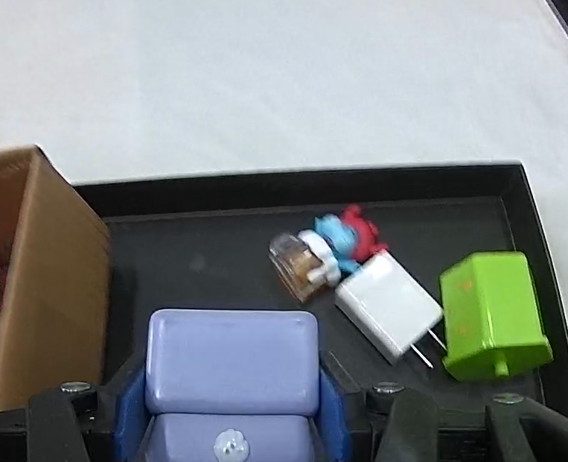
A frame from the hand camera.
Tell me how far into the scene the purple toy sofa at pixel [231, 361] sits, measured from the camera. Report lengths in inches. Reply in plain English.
The distance from the camera to the purple toy sofa at pixel [231, 361] is 4.6 in.
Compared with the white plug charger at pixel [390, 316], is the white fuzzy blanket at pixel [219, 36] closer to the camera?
no
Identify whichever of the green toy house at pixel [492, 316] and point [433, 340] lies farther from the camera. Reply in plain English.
Of the two, the green toy house at pixel [492, 316] and point [433, 340], the farther is point [433, 340].
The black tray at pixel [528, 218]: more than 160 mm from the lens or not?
yes
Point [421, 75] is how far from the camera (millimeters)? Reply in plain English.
Along the camera's viewing axis, point [421, 75] is 378 mm out.
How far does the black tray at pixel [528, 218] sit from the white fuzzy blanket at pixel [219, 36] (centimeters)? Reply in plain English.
The white fuzzy blanket at pixel [219, 36] and the black tray at pixel [528, 218] are 26.4 cm apart.
